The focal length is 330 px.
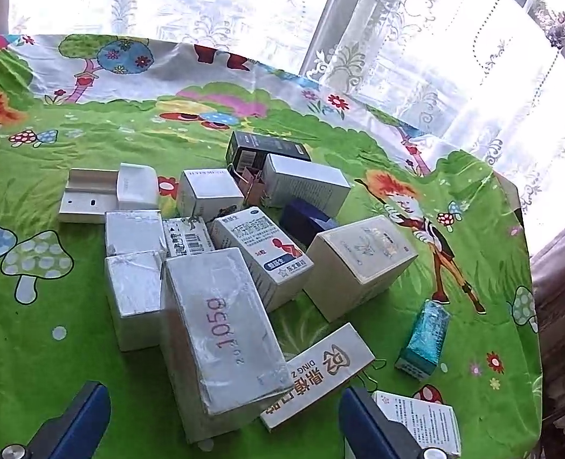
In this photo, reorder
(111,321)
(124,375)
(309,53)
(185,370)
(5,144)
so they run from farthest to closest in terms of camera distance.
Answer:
1. (309,53)
2. (5,144)
3. (111,321)
4. (124,375)
5. (185,370)

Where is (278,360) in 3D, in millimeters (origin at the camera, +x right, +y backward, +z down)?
(-1, -112, 46)

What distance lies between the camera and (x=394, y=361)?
0.819 feet

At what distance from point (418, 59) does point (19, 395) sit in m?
0.840

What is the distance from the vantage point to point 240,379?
0.103 m

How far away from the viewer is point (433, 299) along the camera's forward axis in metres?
0.327

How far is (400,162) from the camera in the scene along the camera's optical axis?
0.576 metres

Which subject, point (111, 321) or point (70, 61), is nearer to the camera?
point (111, 321)

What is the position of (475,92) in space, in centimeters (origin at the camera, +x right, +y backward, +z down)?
(45.4, -63.1, -33.3)

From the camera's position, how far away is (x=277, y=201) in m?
0.324

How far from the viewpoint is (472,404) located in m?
0.247

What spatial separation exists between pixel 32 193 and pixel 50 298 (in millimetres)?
122

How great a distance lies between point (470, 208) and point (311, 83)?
363 mm

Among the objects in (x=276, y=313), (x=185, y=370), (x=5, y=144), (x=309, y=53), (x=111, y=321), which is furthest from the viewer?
(x=309, y=53)

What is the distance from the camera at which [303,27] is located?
60.2 centimetres

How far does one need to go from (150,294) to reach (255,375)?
0.292 ft

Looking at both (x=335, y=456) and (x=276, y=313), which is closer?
(x=335, y=456)

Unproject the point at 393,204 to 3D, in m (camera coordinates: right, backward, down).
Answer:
(0.157, -0.454, -0.039)

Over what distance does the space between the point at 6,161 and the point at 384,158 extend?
1.817ft

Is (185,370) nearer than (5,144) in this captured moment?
Yes

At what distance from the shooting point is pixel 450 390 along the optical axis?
0.824 feet

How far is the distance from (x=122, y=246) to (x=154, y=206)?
0.204 feet

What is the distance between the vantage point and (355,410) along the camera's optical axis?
0.302 ft
